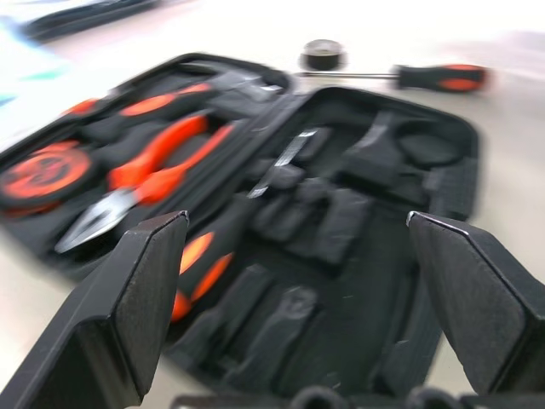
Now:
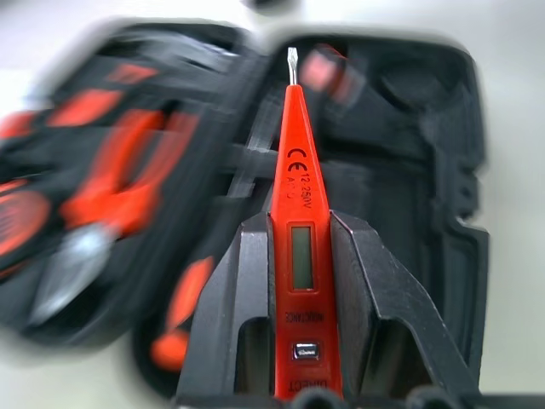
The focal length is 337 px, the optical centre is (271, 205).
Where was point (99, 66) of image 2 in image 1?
[166, 80]
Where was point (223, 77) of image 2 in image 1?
[265, 107]
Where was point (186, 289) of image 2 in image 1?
[185, 255]
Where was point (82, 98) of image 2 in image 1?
[144, 98]
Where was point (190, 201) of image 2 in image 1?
[209, 189]
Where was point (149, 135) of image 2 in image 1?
[190, 136]
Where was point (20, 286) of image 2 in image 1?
[47, 222]
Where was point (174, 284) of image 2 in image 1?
[176, 250]
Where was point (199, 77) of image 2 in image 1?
[245, 104]
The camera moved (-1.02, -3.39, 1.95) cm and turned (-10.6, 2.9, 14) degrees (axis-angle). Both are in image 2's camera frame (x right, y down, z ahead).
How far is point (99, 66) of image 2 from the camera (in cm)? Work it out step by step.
Same point in image 1: (166, 80)
Lens distortion: small
Without the rotation = (166, 80) rotated by (10.6, -2.9, -14) degrees = (99, 36)
Disparity in y = 36 - 66 = -30 px
Pixels from centre = 36 - 205 = -169 px
Depth = (focal length × move down - pixels from centre × move ahead) / disparity = (337 × (-3.39) - (-169) × 1.95) / (-30) = (-1142.43 - (-329.55)) / (-30) = -812.88 / (-30) = 27.1 cm
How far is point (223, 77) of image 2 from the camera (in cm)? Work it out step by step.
Same point in image 1: (265, 107)
Lens distortion: small
Without the rotation = (265, 107) rotated by (10.6, -2.9, -14) degrees = (214, 42)
Disparity in y = 42 - 77 = -35 px
Pixels from centre = 42 - 205 = -163 px
Depth = (focal length × move down - pixels from centre × move ahead) / disparity = (337 × (-3.39) - (-163) × 1.95) / (-35) = (-1142.43 - (-317.85)) / (-35) = -824.58 / (-35) = 23.6 cm
